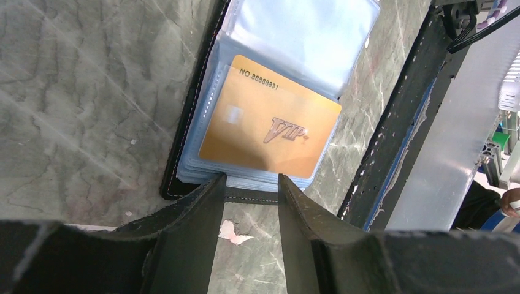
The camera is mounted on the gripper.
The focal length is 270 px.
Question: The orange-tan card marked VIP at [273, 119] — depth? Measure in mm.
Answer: It's about 146 millimetres away.

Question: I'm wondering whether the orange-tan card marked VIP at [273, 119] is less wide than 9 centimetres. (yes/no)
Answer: Yes

